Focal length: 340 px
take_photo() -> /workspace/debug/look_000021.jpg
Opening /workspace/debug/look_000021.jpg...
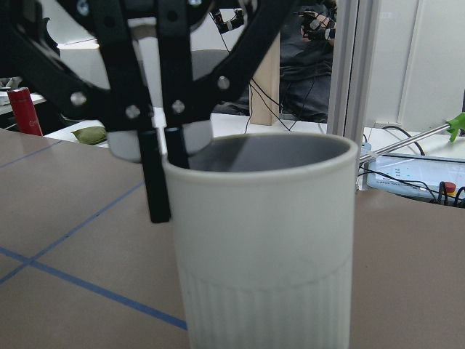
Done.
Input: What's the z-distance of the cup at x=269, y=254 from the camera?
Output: 0.132 m
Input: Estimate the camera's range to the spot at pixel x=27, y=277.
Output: 0.484 m
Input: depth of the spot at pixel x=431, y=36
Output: 2.060 m
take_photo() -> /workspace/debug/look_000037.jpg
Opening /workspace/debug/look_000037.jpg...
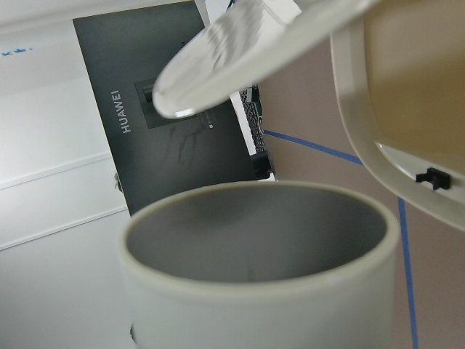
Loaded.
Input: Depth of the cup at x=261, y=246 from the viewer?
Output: 0.140 m
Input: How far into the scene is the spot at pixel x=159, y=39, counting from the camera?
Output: 0.859 m
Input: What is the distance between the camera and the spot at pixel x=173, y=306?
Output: 0.081 m
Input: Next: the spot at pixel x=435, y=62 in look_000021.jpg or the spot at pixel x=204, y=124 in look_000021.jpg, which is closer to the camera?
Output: the spot at pixel x=204, y=124 in look_000021.jpg
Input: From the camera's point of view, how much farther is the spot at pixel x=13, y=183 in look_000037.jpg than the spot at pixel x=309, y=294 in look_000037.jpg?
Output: 2.319 m
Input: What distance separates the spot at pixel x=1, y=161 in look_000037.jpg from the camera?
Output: 2.352 m
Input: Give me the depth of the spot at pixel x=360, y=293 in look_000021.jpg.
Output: 0.433 m
